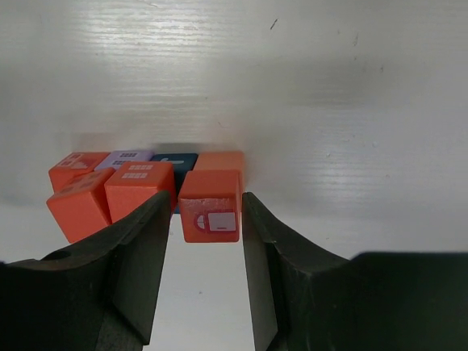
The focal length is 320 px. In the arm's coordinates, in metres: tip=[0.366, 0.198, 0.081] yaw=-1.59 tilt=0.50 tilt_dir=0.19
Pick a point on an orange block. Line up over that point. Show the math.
Orange block: pixel (211, 206)
Going straight down, the gripper lands at: (208, 185)
Gap right in the image ~ 0.003 m
Gap up in the image ~ -0.007 m
Image right, in the arm's axes = (cos(yaw), sin(yaw)) = (cos(-1.59), sin(-1.59)) = (-0.019, -1.000)
Image up, in the arm's axes = (-sin(yaw), cos(yaw)) = (1.000, -0.019)
Move = gap right * image right + gap up * image up = 0.003 * (-0.019, -1.000) + (-0.007) * (1.000, -0.019) = (-0.007, -0.003) m
Target = tip + move = (0.366, 0.198) + (-0.007, -0.003) = (0.359, 0.195) m
Length of the move = sqrt((-0.007)**2 + (-0.003)**2) = 0.008 m
Lined up before moving (within 0.02 m)? 0.008 < 0.02, so yes
